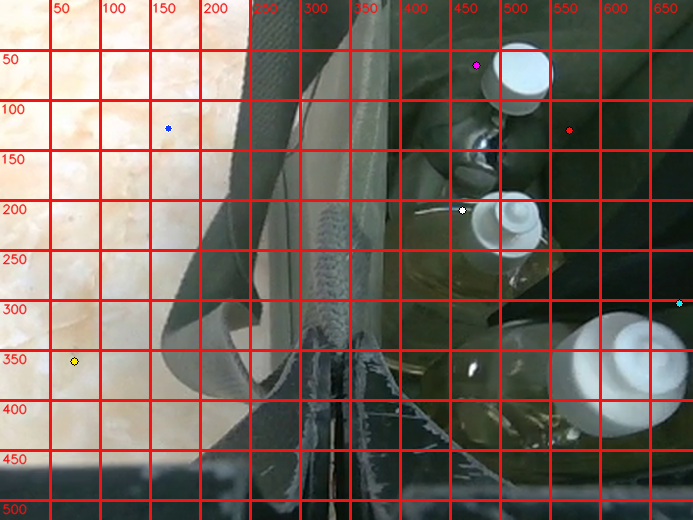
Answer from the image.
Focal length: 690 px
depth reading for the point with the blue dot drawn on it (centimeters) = 47.5
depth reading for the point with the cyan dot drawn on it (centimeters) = 21.6
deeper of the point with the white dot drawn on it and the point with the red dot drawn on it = point with the red dot drawn on it
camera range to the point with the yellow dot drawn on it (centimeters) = 40.8
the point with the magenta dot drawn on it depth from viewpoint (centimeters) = 36.2
